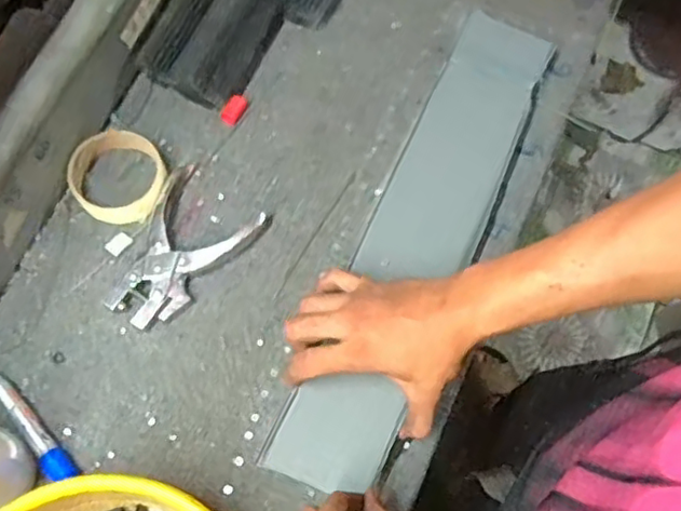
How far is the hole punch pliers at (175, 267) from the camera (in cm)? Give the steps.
Edges: (192, 168), (108, 308)
Real size parallel to the image plane ≈ 15.1 cm
Apparent size = √((192 - 108)² + (308 - 168)²) = 163 px
Focal length ≈ 680 px
Depth = focal length · real size / apparent size = 680 · 15.1 / 163 = 63.0 cm
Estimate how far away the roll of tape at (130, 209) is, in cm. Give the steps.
Edges: (65, 173), (169, 173)
Real size parallel to the image plane ≈ 9.8 cm
Apparent size = 169 - 65 = 104 px
Depth = focal length · real size / apparent size = 680 · 9.8 / 104 = 64.1 cm
